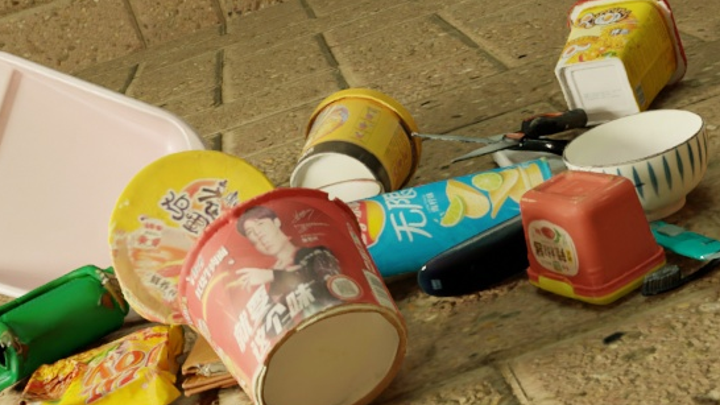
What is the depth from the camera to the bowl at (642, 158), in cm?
98.2
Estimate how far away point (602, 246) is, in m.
0.84
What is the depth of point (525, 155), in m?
1.16
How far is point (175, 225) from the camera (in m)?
0.92
